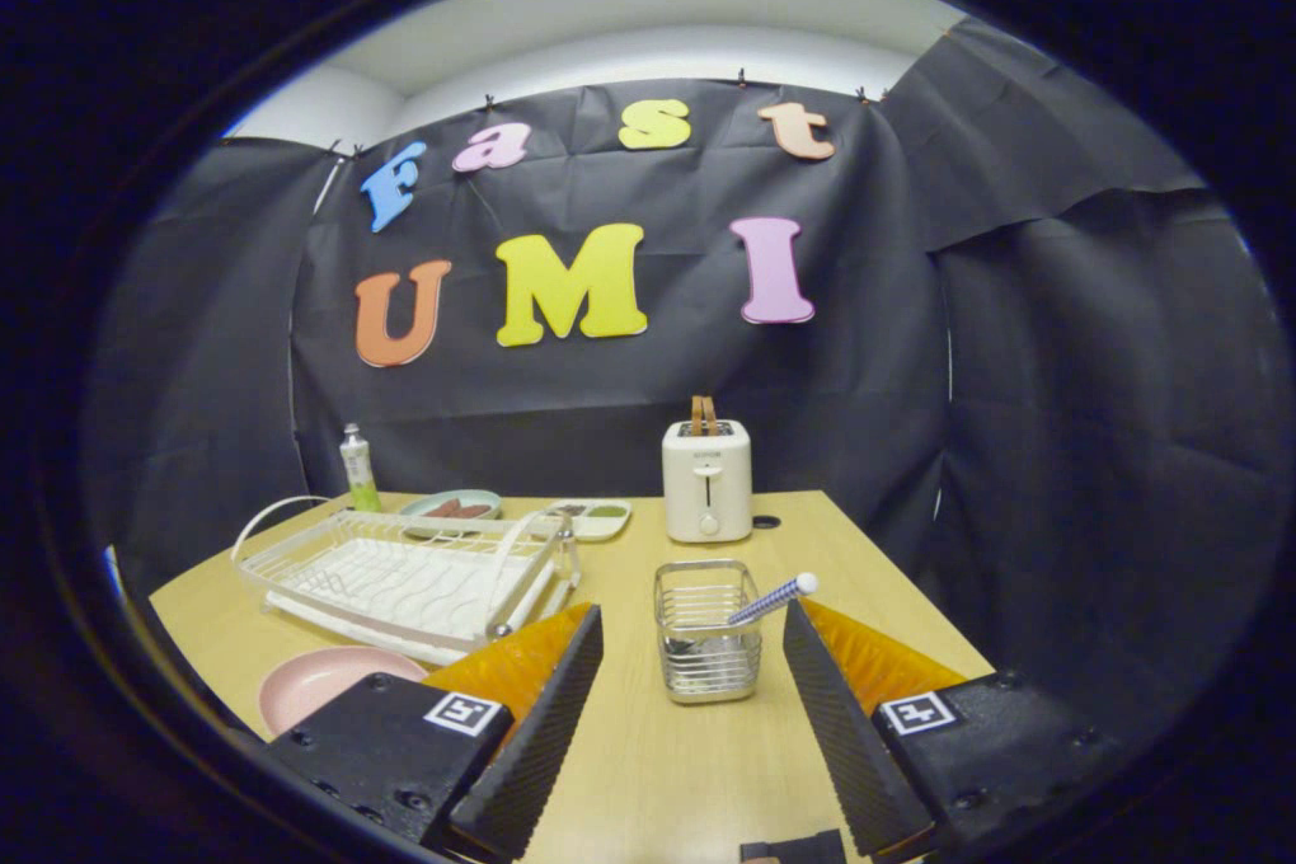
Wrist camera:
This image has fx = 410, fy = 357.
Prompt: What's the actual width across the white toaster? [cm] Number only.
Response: 11.7

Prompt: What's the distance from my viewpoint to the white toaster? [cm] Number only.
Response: 53.3

